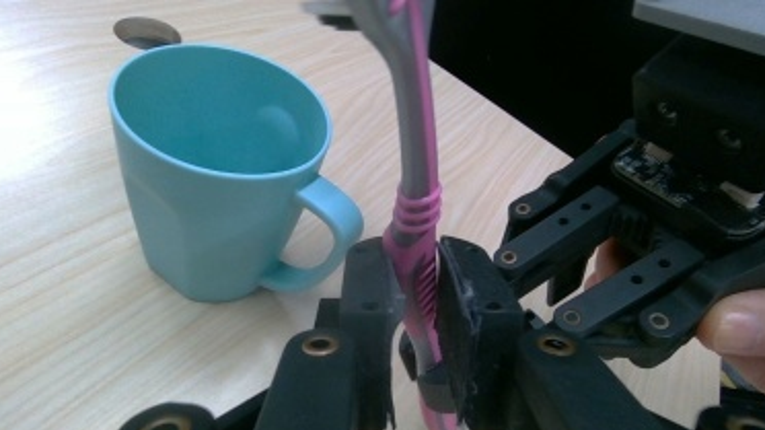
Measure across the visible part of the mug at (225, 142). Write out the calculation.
Actual span ≈ 11.8 cm
Opposite edges: (198, 47), (267, 286)
Span in pixels = √((267 - 198)² + (286 - 47)²) = 249 px
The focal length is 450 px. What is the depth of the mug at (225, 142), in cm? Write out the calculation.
Depth = focal length × actual span / span in pixels = 450 × 11.8 / 249 = 21.3 cm
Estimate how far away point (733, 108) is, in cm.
12.1
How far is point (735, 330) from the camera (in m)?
0.121
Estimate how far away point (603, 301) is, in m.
0.131
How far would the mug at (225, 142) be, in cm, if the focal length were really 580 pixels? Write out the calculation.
Depth = focal length × actual span / span in pixels = 580 × 11.8 / 249 = 27.5 cm
